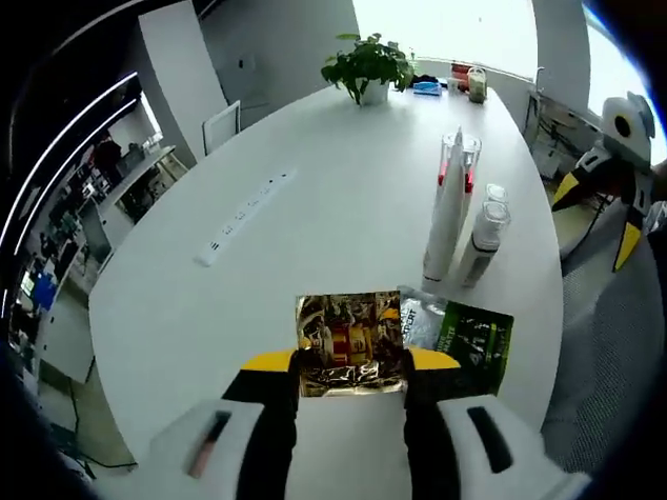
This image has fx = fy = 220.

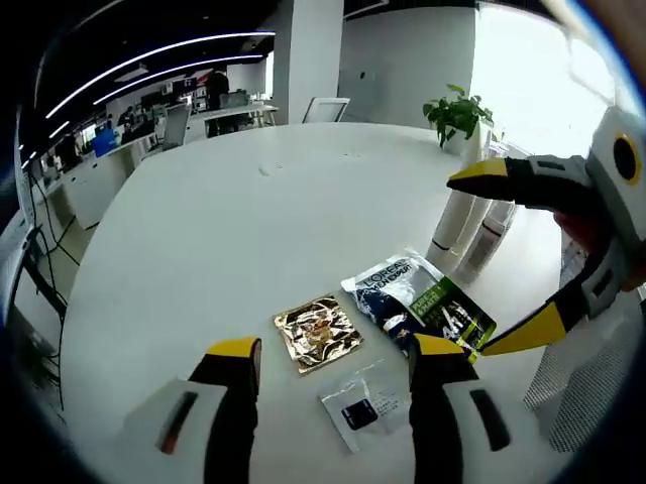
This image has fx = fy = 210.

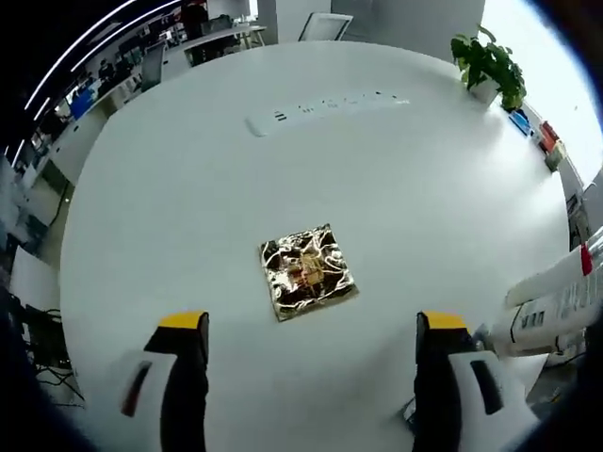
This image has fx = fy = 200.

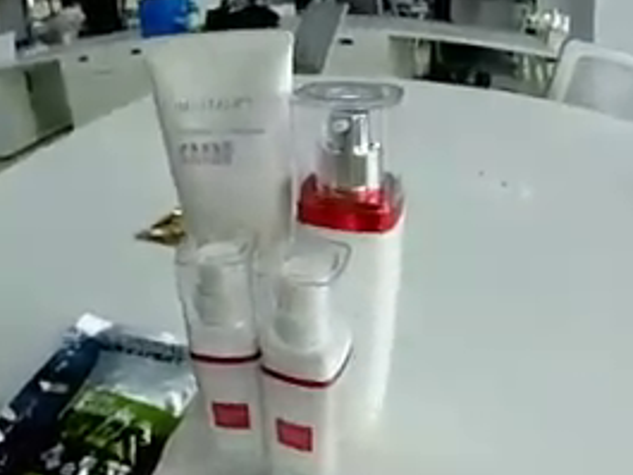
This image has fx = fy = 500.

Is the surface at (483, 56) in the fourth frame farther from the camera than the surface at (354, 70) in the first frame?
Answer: Yes
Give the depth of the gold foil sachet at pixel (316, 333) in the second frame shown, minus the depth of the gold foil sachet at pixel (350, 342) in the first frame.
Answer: 66 millimetres
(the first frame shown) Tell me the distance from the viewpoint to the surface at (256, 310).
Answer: 289 millimetres
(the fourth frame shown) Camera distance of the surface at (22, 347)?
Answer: 306 millimetres
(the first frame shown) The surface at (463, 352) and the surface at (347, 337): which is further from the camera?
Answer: The surface at (463, 352)
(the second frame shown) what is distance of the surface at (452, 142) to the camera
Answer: 768 millimetres
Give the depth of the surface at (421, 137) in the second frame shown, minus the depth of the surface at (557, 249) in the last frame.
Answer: 568 millimetres
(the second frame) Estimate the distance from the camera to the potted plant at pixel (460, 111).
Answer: 646 millimetres
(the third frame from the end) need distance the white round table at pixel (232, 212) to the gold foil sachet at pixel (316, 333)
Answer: 239 millimetres
